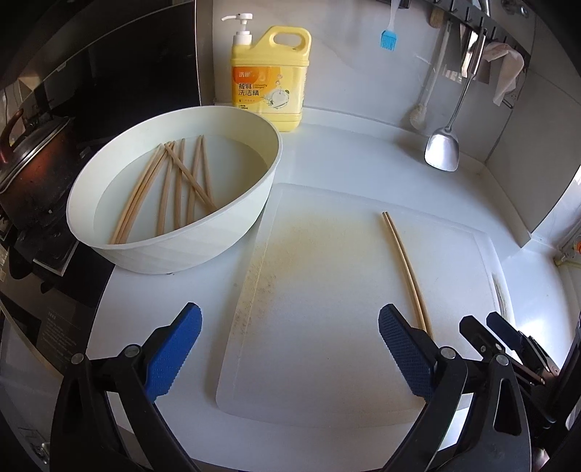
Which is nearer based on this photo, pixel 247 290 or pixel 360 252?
pixel 247 290

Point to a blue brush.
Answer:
(387, 39)

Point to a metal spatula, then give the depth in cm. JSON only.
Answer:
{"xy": [443, 149], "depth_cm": 36.5}

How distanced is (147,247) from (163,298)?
0.08 metres

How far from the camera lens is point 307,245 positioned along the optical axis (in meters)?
0.24

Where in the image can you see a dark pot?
[33, 167]

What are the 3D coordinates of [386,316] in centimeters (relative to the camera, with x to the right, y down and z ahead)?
(4.8, 3.6, 9.9)

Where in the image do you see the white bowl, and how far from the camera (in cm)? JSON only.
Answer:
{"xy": [182, 247], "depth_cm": 16.6}

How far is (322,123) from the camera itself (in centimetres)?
44.2

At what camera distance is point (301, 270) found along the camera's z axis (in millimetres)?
218

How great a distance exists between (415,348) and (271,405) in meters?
0.13

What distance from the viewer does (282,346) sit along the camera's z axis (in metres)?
0.17

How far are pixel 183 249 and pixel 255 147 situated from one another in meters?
0.21

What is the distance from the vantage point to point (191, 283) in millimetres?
208

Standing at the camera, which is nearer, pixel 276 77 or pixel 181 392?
pixel 181 392

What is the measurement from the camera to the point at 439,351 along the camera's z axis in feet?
0.21

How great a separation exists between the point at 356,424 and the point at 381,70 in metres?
0.56

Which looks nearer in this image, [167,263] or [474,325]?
[474,325]

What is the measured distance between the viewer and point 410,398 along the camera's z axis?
0.477 ft

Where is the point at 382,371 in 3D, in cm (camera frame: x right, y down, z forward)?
(8.2, 11.5, 16.2)

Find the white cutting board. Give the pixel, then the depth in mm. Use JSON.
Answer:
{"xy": [320, 291], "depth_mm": 207}

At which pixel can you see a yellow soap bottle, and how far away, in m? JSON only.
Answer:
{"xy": [271, 80], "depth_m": 0.311}

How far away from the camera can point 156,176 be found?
0.27 m
